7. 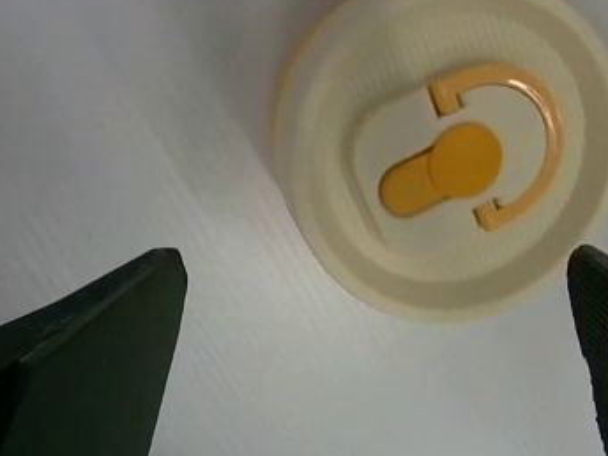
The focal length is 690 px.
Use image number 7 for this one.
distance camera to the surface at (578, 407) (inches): 13
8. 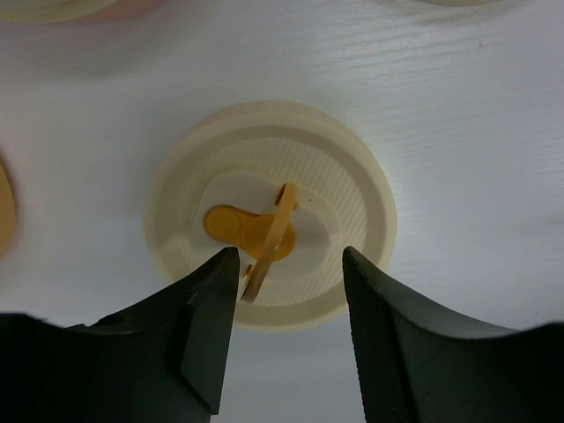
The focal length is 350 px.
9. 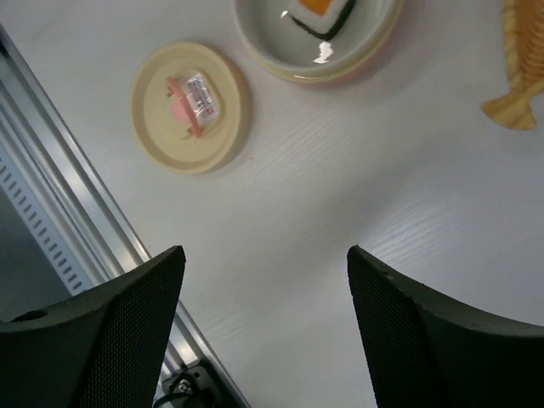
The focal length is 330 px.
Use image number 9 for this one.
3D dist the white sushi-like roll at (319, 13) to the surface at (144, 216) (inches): 10
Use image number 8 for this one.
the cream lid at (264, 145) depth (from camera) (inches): 6
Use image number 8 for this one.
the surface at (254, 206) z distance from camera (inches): 6
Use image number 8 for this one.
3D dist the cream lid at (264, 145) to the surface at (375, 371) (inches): 4
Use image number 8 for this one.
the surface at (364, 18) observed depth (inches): 5
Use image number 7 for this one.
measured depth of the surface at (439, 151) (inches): 8
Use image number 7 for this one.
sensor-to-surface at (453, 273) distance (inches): 9
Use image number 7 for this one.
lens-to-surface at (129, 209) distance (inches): 11
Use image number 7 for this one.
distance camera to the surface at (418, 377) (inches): 12
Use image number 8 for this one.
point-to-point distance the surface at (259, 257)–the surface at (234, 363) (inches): 4
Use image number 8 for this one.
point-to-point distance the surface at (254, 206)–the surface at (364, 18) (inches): 3
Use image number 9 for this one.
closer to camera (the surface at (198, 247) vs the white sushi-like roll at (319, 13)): white sushi-like roll at (319, 13)
